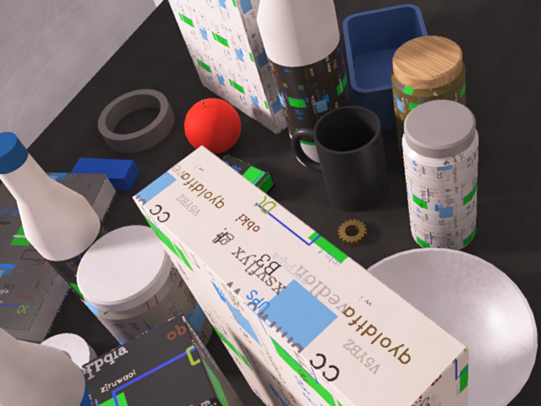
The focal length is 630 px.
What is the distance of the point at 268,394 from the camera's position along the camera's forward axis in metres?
0.48

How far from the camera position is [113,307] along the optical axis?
0.51m

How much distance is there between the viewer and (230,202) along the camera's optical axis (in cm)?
34.0

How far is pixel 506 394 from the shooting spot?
1.571 feet

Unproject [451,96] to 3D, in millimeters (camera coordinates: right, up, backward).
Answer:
(172, 102, -588)

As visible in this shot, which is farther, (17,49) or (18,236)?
(17,49)

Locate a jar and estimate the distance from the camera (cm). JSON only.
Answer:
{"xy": [441, 173], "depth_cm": 51.7}

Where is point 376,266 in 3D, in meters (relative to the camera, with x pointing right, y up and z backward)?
(0.097, -0.058, -0.567)

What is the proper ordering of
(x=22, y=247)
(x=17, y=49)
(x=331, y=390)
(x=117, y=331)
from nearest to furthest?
(x=331, y=390) < (x=117, y=331) < (x=22, y=247) < (x=17, y=49)

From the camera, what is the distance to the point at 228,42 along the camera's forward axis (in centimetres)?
71.1

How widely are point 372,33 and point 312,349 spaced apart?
2.015ft

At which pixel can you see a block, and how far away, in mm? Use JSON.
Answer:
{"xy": [112, 167], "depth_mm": 773}

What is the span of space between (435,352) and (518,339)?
11.50 inches

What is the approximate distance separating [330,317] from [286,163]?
1.536 feet

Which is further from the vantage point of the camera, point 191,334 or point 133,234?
point 133,234

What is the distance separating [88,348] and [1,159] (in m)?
0.22

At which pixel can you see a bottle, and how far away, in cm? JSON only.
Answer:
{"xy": [46, 207], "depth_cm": 53.1}

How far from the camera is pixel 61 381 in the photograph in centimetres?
45.1

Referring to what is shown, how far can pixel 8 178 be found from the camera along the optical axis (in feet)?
1.66

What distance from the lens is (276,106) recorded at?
2.451 feet
